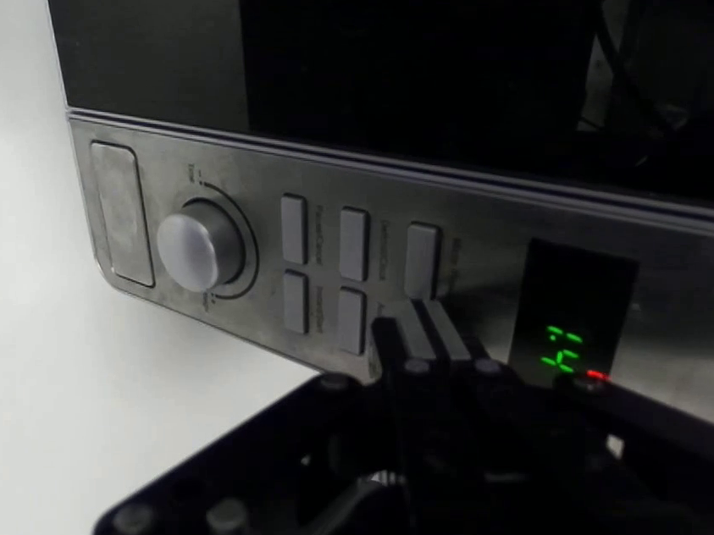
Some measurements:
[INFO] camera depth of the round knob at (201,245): 20 centimetres
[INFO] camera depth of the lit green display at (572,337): 15 centimetres
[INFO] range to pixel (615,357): 15 centimetres
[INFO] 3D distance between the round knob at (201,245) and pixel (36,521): 17 centimetres
